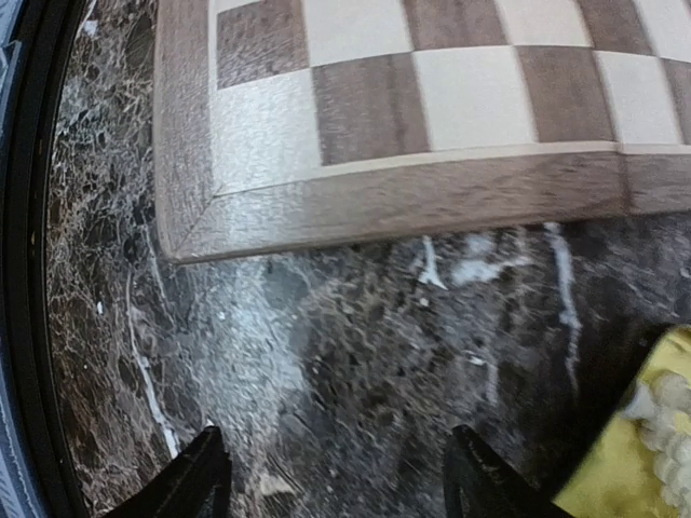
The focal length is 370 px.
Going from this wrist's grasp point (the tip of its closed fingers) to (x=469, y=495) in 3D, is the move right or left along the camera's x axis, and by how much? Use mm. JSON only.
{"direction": "right", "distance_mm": 33}

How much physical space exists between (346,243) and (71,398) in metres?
0.167

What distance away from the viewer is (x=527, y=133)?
0.088 metres

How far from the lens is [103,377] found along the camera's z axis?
144 millimetres

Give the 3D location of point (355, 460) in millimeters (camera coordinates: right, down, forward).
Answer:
(8, 76, 127)

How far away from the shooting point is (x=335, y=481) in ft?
0.422

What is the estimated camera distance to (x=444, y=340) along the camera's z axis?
0.393ft

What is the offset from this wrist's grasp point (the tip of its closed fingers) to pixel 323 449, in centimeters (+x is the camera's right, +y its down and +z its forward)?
(-0.5, 2.0, 3.5)

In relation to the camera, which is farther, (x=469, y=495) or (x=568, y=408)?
(x=568, y=408)

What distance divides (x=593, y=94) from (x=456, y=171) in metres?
0.052

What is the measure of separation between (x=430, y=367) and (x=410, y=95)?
0.286 ft

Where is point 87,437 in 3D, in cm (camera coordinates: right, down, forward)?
(-13.0, 9.4, 14.9)

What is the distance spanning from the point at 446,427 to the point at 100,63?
8.64 inches

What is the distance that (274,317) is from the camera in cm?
12.8

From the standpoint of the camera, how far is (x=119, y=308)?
0.140m

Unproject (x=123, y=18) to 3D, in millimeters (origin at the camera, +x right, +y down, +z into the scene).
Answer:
(-104, -118, 134)

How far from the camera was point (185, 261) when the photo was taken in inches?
4.21

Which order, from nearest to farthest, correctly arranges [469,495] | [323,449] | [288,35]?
[469,495], [288,35], [323,449]

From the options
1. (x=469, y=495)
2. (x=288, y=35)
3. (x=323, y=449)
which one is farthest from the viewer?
(x=323, y=449)

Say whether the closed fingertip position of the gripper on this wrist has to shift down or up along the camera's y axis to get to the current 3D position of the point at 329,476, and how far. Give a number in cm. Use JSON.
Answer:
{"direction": "down", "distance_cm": 3.3}

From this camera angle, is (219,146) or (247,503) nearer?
(219,146)

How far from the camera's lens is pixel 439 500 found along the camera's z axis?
122 mm

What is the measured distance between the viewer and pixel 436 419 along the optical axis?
4.78 inches

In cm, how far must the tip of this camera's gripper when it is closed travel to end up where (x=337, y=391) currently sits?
3.3

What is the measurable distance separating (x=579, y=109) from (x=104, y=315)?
19.4 cm

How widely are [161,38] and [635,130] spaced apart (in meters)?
0.159
